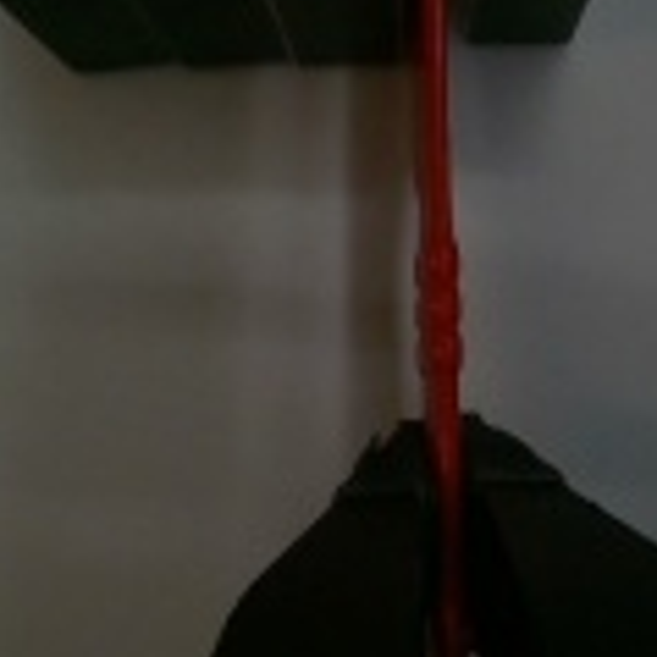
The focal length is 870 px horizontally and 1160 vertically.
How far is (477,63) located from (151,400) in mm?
82

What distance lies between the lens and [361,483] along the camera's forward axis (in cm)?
11.1

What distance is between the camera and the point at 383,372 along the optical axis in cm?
17.1

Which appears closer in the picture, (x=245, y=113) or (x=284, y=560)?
(x=284, y=560)

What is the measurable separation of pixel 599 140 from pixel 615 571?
0.325 ft

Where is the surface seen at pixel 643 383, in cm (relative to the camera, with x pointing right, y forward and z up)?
(6.2, 16.7, -0.8)

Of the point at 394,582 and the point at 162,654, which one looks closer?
the point at 394,582

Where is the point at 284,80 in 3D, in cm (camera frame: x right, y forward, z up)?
(-0.9, 17.5, 3.7)

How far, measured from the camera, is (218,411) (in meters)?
0.173

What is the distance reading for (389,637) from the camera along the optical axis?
80 millimetres

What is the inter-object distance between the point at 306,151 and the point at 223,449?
0.047 m

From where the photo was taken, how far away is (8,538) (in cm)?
17.5

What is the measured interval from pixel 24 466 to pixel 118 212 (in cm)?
4.2

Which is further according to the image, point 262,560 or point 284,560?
point 262,560

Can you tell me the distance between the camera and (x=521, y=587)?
0.085m

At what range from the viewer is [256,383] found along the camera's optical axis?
0.567 feet

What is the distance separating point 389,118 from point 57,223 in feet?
0.225

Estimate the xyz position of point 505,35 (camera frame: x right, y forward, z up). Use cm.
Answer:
(3.4, 16.4, 4.2)

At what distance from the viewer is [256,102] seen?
0.175m

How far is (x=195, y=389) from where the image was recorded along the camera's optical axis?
6.84 inches
